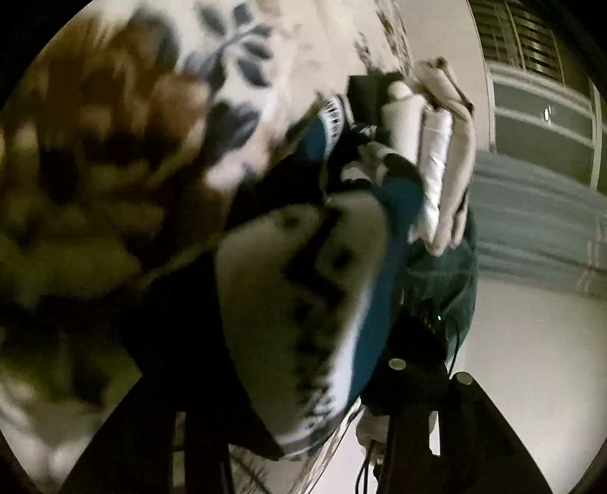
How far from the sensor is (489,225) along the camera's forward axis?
118.5cm

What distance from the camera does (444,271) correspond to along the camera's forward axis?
68.9 cm

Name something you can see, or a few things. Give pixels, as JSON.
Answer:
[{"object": "floral bedspread", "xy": [243, 49]}]

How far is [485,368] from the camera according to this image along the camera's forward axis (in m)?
0.84

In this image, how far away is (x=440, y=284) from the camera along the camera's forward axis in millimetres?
706

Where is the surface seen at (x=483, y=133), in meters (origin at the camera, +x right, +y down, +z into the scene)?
(1.072, -0.743, 0.959)

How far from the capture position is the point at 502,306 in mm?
1119

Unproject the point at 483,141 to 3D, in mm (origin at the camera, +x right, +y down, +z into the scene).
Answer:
(1080, -703, 986)

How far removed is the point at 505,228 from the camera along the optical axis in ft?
3.68

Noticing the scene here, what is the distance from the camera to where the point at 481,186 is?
1.10m

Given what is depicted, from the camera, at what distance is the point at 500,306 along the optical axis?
1116 mm
